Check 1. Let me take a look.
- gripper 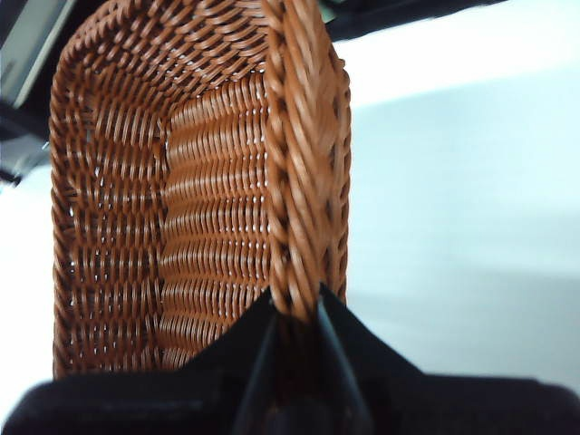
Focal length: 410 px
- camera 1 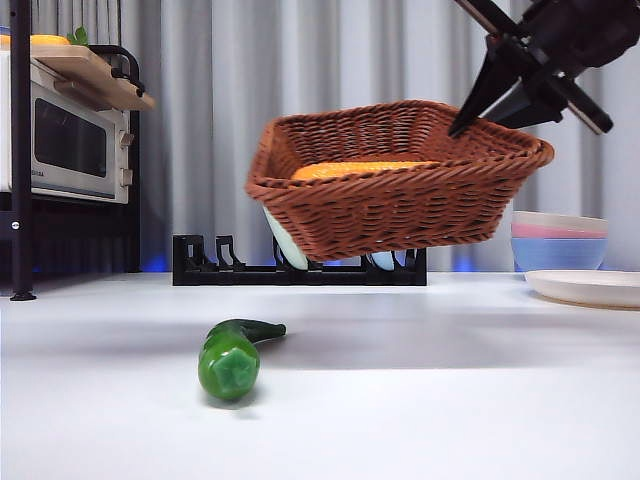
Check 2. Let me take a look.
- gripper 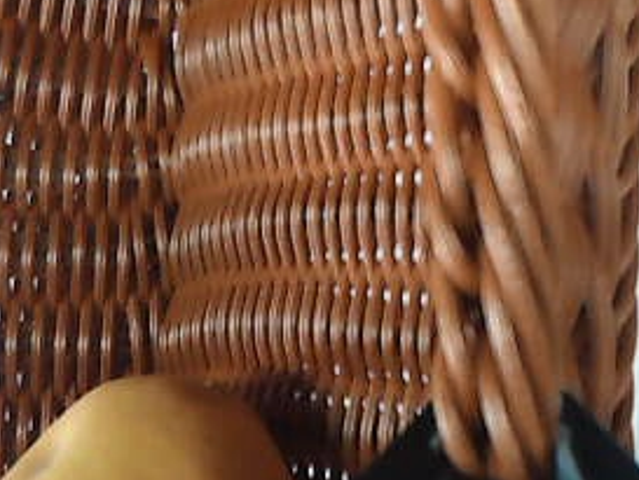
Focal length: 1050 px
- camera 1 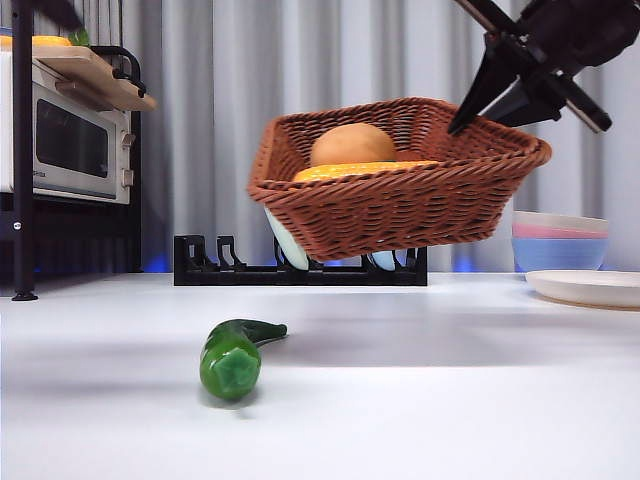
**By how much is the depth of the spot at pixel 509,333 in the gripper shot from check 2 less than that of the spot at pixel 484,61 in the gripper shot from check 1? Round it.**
22 cm

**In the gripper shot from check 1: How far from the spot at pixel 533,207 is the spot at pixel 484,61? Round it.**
14 cm

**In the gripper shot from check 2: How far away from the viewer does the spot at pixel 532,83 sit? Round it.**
11 cm

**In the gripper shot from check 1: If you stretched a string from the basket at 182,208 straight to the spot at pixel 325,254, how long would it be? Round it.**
14 cm

